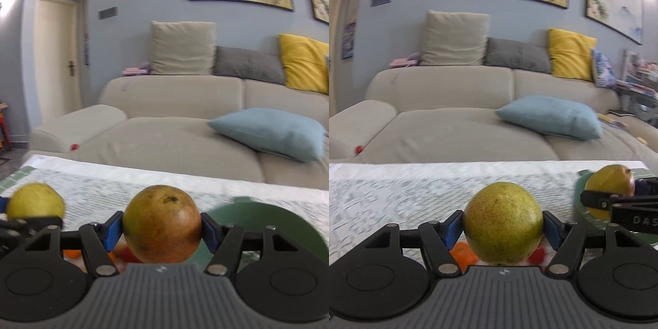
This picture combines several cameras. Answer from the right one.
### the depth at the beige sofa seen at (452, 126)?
724 millimeters

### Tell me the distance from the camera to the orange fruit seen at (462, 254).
224 millimeters

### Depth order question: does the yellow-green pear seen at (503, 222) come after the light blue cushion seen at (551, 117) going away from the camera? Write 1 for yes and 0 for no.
0

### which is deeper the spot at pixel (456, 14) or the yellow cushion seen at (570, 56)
the yellow cushion seen at (570, 56)

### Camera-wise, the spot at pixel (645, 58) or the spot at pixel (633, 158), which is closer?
the spot at pixel (633, 158)

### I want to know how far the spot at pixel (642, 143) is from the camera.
849 millimeters

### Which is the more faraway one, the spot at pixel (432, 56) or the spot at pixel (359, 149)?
the spot at pixel (432, 56)

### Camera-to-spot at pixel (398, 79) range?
1007 millimeters

